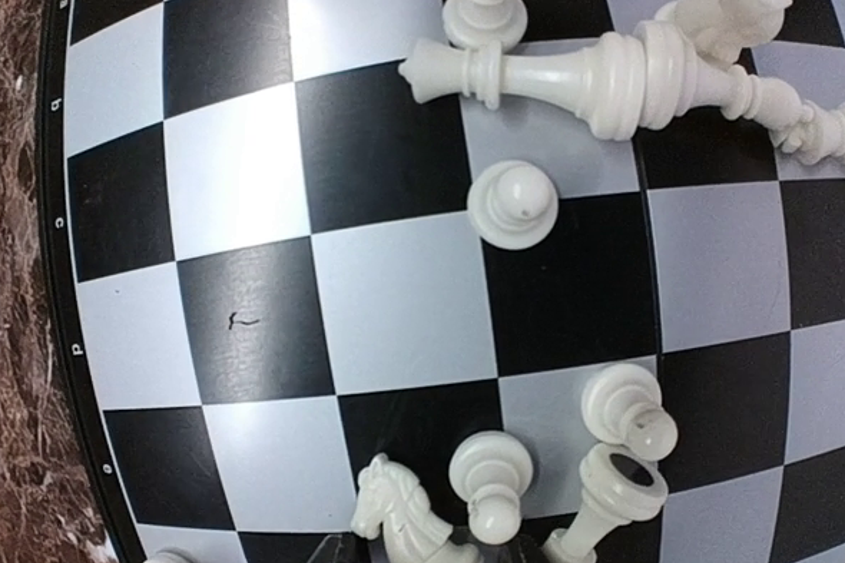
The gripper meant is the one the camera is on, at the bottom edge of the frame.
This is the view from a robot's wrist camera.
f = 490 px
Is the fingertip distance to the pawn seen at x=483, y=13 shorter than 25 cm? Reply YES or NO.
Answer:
YES
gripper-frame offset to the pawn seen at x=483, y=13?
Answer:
right by 0.9 cm, up by 10.1 cm, forward by 2.7 cm
